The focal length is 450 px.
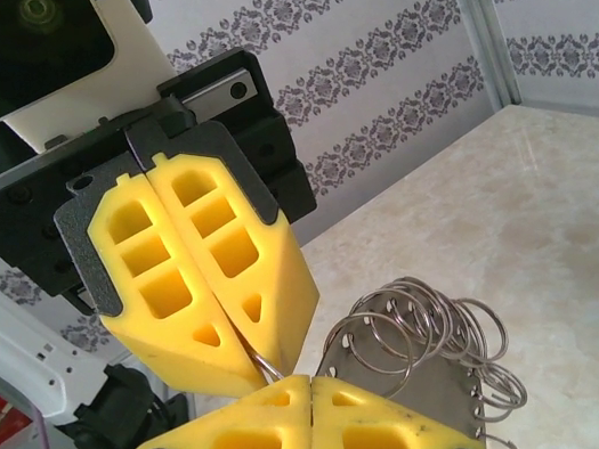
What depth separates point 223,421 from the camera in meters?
0.072

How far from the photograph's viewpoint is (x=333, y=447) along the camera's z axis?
6.4cm

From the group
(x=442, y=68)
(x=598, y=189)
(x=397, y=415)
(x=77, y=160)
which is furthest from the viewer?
(x=442, y=68)

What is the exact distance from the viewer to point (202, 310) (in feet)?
0.339

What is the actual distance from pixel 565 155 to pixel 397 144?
11.67 inches

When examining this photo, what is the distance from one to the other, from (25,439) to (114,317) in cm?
84.8

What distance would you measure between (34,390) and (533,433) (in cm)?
44.8

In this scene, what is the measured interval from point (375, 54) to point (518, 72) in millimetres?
269

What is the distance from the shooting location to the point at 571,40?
66.2 centimetres

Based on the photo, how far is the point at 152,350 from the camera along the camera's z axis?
0.103 metres

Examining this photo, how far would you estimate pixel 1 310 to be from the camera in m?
0.421

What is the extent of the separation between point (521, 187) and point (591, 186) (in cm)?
8.7

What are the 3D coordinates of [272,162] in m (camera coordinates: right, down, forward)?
(-0.010, -0.023, 0.170)

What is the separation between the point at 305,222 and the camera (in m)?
0.837

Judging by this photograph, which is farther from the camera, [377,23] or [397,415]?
[377,23]

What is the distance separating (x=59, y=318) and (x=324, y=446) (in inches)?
32.20

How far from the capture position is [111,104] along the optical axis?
148mm

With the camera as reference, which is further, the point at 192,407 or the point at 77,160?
the point at 192,407

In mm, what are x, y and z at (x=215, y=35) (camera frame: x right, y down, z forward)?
(-128, -287, 689)

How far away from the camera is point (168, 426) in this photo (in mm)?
533

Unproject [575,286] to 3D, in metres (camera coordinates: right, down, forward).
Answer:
(0.278, 0.063, 0.440)

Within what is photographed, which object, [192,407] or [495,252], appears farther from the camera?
[192,407]

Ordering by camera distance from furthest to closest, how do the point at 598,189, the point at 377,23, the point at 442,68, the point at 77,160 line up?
the point at 442,68 → the point at 377,23 → the point at 598,189 → the point at 77,160
